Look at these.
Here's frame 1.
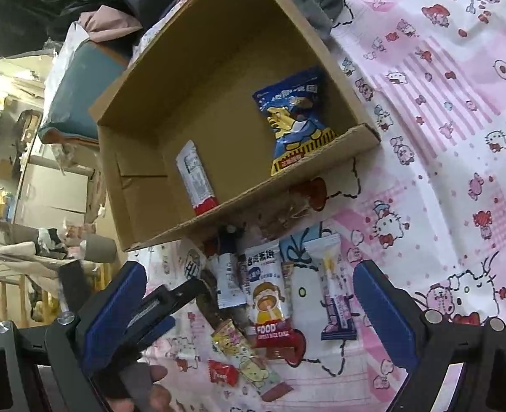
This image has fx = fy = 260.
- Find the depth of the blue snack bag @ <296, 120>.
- 8.2 inches
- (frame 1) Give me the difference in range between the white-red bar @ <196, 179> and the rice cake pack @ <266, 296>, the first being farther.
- 3.7 inches
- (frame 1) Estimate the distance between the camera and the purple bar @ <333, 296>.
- 8.0 inches
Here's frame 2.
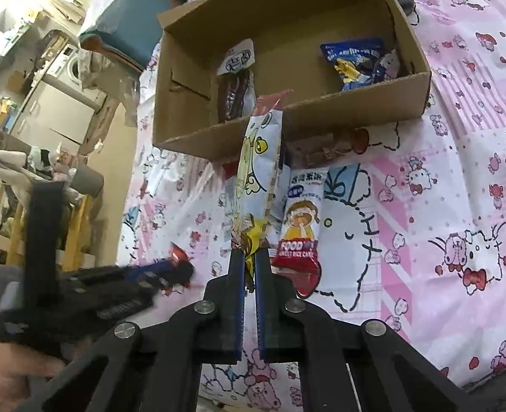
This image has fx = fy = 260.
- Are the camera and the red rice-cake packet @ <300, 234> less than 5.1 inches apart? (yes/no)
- no
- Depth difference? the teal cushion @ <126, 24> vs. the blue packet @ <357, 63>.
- 11.3 inches
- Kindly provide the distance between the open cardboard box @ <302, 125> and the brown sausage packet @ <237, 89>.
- 5.1 inches
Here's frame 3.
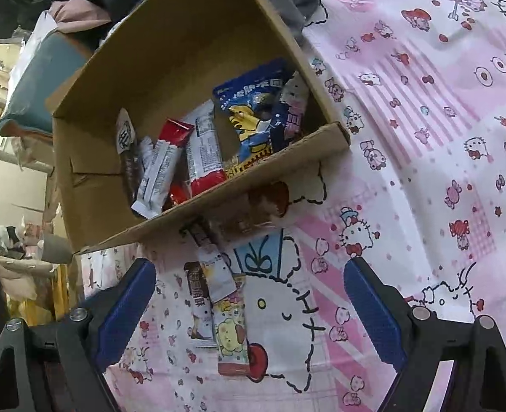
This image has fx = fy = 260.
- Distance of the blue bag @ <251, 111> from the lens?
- 7.8 inches
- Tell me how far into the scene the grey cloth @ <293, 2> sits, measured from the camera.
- 8.8 inches
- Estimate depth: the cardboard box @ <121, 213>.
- 12.0 inches
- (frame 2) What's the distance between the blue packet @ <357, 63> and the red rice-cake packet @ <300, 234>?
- 7.0 inches
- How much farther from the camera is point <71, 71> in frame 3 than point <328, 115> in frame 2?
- 14.9 inches
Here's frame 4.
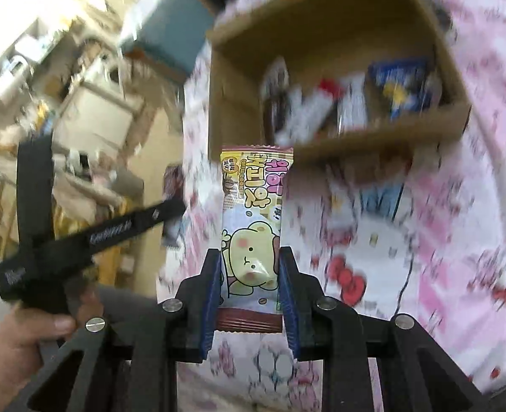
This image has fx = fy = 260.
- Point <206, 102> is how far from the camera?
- 22.1 inches
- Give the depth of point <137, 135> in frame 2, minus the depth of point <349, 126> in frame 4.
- 10.7 inches
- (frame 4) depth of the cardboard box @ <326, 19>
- 10.4 inches
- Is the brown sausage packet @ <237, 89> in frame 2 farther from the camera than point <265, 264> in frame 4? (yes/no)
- yes
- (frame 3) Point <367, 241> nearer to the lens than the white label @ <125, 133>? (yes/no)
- yes
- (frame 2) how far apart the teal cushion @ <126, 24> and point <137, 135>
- 13.1 inches
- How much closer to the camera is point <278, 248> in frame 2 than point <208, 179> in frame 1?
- 3.3 inches
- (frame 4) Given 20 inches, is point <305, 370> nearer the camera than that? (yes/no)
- yes
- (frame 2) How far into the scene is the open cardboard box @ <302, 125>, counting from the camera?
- 9.2 inches
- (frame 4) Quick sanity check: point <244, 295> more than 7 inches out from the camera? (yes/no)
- no
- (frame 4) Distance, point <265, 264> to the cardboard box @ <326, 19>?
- 12.6 inches
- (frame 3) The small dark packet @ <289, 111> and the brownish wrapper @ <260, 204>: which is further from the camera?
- the brownish wrapper
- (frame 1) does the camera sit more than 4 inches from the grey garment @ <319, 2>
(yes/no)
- yes
